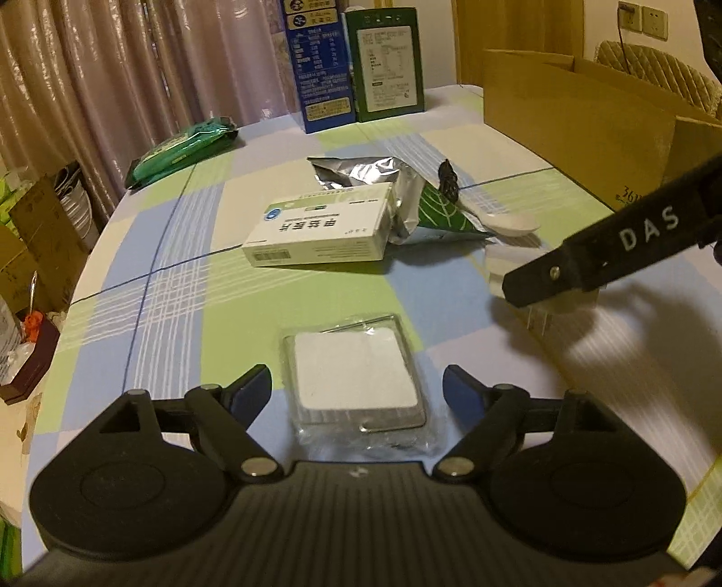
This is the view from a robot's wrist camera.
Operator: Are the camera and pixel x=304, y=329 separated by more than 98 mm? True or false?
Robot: True
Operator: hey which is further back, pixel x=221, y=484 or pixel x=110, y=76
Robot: Pixel x=110, y=76 lies farther out.
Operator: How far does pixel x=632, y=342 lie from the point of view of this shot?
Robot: Somewhere near 173 mm.
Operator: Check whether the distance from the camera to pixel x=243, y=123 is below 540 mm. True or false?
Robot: False
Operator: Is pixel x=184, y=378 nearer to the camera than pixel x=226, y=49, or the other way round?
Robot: Closer: pixel x=184, y=378
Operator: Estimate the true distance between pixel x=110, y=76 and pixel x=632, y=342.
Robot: Approximately 1715 mm.
